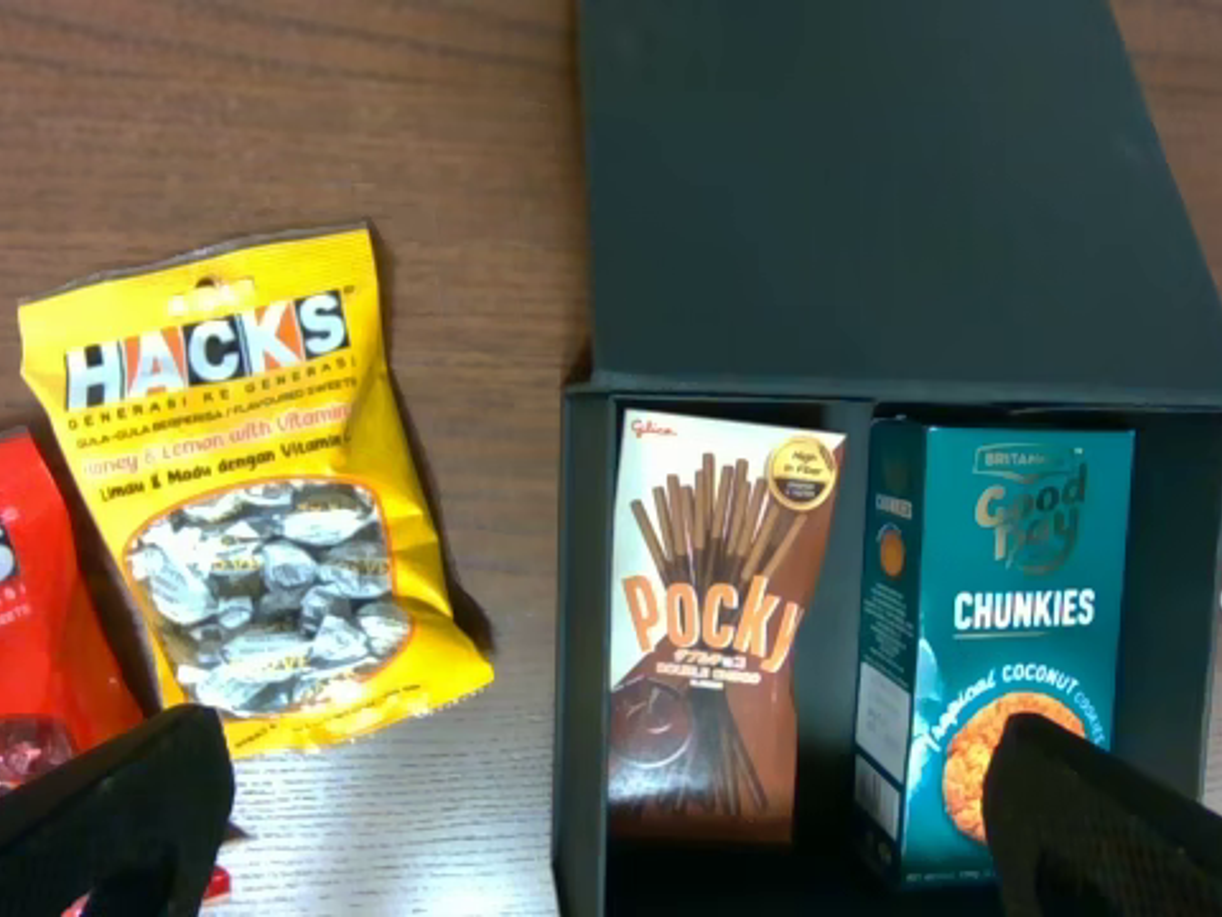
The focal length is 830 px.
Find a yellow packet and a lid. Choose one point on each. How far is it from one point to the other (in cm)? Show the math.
Yellow packet: at (207, 380), depth ≈ 25.8 cm
Lid: at (892, 225), depth ≈ 24.6 cm
Difference across the image ≈ 21.5 cm
Depth difference = 25.8 − 24.6 = 1.2 cm
Distance = √(difference across the image² + depth difference²) = √(21.5² + 1.2²) = 21.5 cm
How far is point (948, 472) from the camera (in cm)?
27.0
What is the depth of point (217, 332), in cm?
26.2
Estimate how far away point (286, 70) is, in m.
0.273
